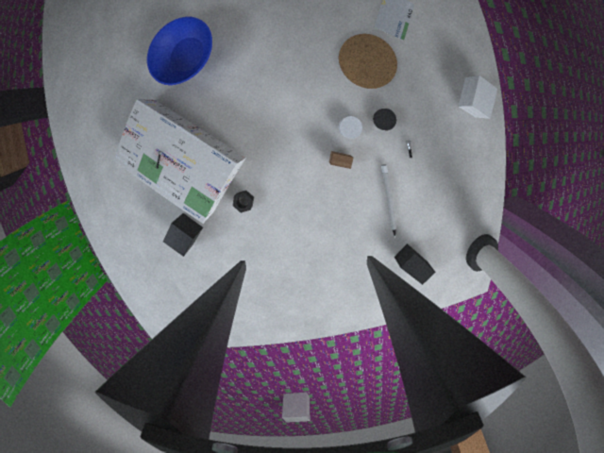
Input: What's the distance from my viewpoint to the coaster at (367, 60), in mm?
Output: ~302 mm
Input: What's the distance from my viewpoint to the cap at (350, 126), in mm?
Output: ~338 mm
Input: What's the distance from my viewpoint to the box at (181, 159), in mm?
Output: ~321 mm
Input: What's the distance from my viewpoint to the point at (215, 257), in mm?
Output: ~454 mm
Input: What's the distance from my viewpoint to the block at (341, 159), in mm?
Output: ~348 mm
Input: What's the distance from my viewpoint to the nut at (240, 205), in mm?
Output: ~402 mm
